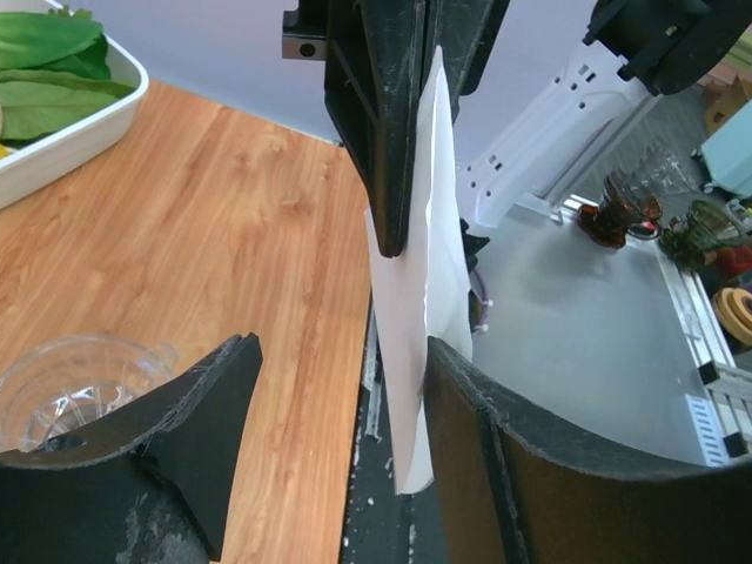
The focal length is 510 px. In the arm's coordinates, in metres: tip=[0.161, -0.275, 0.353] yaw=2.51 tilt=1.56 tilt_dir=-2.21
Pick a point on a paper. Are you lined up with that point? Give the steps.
Paper: pixel (418, 279)
Spot straight below the gripper: (218, 559)
Error right in the picture ~ 0.018 m
Error up in the picture ~ 0.011 m
Picture right, in the arm's axes = (cos(yaw), sin(yaw)) = (cos(2.51), sin(2.51)) = (-0.807, 0.590)
Picture up, in the arm's axes = (-sin(yaw), cos(yaw)) = (-0.590, -0.807)
Move = error right * picture right + error up * picture up = 0.018 * (-0.807, 0.590) + 0.011 * (-0.590, -0.807) = (-0.021, 0.002) m
New position = tip + move = (0.161, -0.275) + (-0.021, 0.002) = (0.140, -0.273) m
Length of the move = sqrt((-0.021)**2 + 0.002**2) = 0.021 m
Lined up (within 0.02 m)? 0.021 >= 0.02, so no
